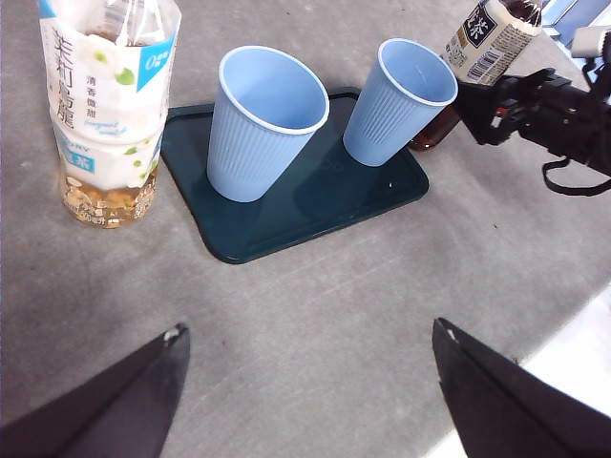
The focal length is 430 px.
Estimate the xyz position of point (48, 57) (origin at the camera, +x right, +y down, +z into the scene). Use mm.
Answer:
(-130, -84, 213)

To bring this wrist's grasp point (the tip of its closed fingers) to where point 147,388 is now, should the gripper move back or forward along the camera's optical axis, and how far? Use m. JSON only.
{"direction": "back", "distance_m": 0.027}

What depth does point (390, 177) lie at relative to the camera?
0.479 metres

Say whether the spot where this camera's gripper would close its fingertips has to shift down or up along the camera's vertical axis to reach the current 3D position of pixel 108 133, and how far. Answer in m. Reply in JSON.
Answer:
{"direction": "up", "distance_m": 0.083}

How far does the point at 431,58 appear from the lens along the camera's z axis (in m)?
0.431

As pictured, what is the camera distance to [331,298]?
0.376m

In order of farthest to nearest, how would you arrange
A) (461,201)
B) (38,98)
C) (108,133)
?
(461,201) → (38,98) → (108,133)

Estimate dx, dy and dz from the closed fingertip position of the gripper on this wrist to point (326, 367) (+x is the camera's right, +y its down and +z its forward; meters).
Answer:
(0.010, 0.079, 0.218)

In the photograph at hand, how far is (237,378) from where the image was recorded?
311 mm

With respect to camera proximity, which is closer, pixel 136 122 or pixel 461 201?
pixel 136 122

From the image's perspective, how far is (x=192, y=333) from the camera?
0.314m

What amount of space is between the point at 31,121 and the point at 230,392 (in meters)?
0.264

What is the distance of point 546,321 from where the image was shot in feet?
1.530

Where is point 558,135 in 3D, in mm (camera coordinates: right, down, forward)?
(227, -87, 404)

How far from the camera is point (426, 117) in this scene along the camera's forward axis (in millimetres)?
405

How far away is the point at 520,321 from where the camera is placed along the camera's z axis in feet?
1.481

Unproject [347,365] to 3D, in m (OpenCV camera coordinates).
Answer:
(0.028, 0.110, 0.349)

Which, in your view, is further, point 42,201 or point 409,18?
point 409,18

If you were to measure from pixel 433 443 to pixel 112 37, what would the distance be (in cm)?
35.1

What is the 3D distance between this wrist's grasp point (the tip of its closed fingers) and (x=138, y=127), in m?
0.179

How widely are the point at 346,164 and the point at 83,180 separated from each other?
0.855 feet

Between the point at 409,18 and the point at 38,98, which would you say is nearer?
the point at 38,98

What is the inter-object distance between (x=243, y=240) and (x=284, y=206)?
5.7 centimetres

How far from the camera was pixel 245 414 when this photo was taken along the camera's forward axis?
0.301 metres

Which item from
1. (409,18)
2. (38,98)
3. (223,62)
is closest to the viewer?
(223,62)

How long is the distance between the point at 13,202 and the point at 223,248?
151 millimetres

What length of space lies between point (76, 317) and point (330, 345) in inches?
7.33
